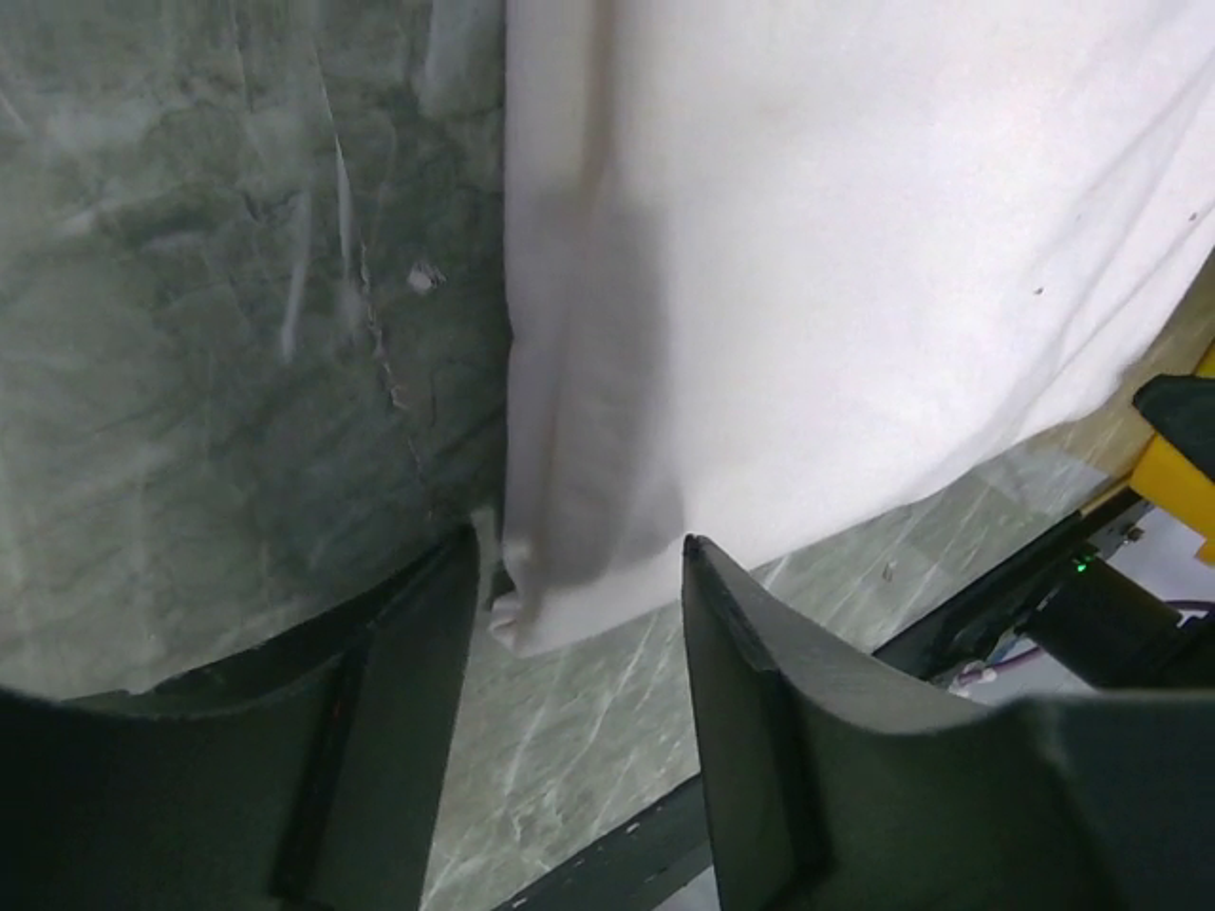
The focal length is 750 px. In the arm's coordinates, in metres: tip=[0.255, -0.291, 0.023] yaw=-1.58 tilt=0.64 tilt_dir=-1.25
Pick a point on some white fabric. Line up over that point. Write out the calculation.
White fabric: at (832, 247)
Spot straight below the gripper: (575, 548)
Error right in the image ≈ 0.052 m
Error up in the image ≈ 0.053 m
Image right, in the arm's axes = (cos(yaw), sin(yaw)) = (cos(-1.58), sin(-1.58)) = (-0.009, -1.000)
Image up, in the arm's axes = (-sin(yaw), cos(yaw)) = (1.000, -0.009)
Move = error right × image right + error up × image up = 0.052 × (-0.009, -1.000) + 0.053 × (1.000, -0.009) = (0.053, -0.052) m
Goal = tip + move = (0.255, -0.291) + (0.053, -0.052) = (0.308, -0.343) m
Distance to move = √(0.053² + (-0.052)²) = 0.074 m
Lined up to begin with (within 0.02 m)? 0.074 ≥ 0.02, so no
